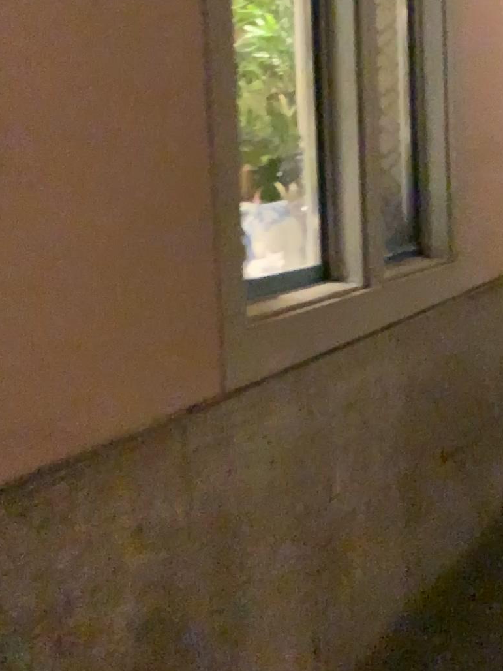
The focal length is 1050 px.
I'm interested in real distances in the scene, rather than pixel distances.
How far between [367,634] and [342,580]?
30 centimetres

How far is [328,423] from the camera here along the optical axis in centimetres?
303

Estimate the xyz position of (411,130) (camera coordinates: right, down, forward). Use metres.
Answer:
(0.63, -0.81, 4.06)

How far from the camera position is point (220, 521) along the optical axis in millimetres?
2419

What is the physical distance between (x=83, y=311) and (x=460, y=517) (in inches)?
107

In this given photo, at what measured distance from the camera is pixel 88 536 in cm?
194

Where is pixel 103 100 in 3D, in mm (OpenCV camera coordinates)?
(-286, -453, 2001)

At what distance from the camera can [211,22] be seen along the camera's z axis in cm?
239

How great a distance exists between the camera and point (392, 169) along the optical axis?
374 centimetres

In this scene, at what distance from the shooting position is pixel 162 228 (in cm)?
223

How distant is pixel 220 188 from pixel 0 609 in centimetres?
113

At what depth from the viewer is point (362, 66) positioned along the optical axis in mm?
3338

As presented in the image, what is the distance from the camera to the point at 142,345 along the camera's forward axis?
216 cm

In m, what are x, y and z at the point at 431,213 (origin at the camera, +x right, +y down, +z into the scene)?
(0.72, -0.49, 4.16)

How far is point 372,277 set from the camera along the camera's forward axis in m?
3.49
